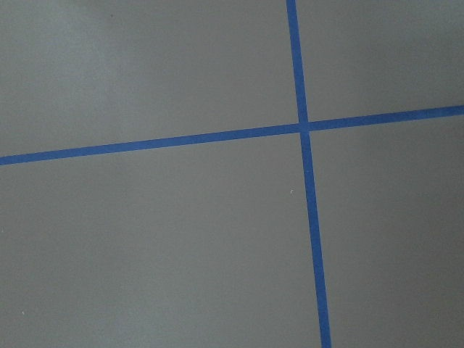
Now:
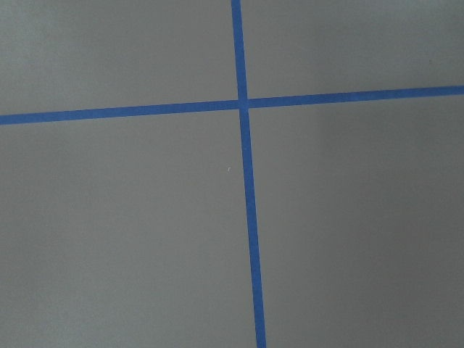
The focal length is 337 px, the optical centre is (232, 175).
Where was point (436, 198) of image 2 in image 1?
out of view
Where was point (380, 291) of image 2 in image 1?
[408, 301]
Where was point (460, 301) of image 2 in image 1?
out of view
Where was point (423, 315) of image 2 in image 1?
[452, 325]
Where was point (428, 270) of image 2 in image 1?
[458, 279]
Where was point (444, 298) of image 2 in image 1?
out of view
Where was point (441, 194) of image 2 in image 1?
out of view
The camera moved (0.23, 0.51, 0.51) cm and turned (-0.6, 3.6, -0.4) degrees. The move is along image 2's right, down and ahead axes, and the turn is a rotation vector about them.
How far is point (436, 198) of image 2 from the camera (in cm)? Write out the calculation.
Same point in image 1: out of view, so can't triangulate
Depth ≈ 35.6 cm
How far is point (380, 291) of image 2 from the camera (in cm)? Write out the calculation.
Same point in image 1: (408, 301)
Lens distortion: small
Without the rotation = (408, 301) rotated by (0.6, -3.6, 0.4) degrees = (380, 294)
Shift in y = 294 − 291 = 3 px, too small to triangulate
Depth ≈ 35.3 cm
